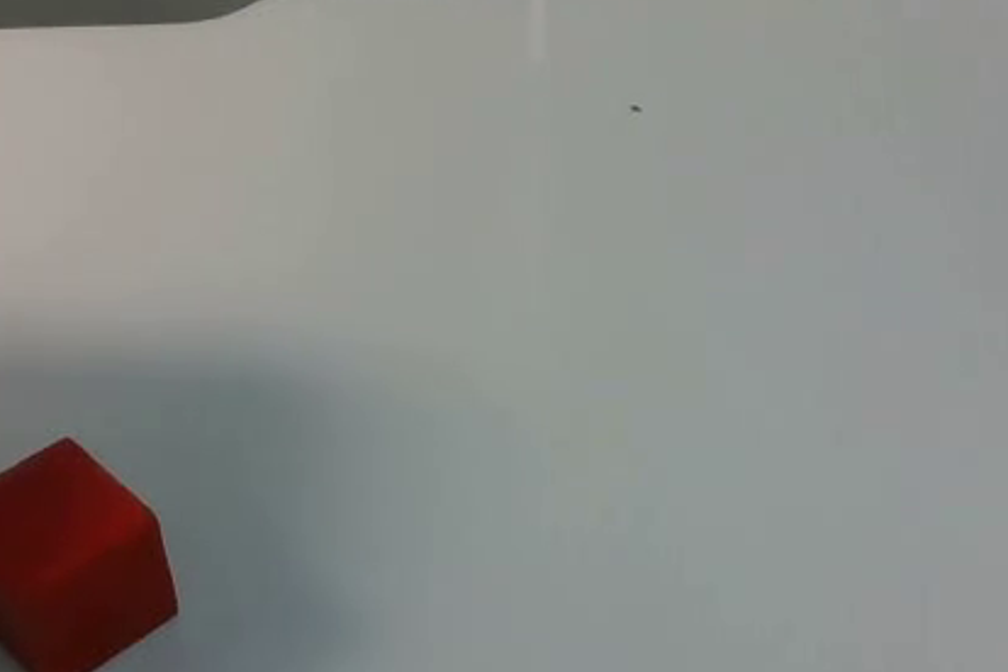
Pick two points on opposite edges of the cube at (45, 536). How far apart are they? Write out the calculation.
Actual size ≈ 6.7 cm
Edge pixels: (6, 470), (116, 654)
Size in pixels = sqrt((116 - 6)^2 + (654 - 470)^2) = 214 px
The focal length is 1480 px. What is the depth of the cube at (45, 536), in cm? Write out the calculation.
Depth = focal length * actual size / size in pixels = 1480 * 6.7 / 214 = 46.3 cm
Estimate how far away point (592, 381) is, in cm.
56.4
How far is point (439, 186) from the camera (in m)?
0.65
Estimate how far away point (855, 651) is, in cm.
47.4
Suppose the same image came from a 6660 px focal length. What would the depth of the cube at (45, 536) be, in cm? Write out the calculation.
Depth = focal length * actual size / size in pixels = 6660 * 6.7 / 214 = 208.5 cm
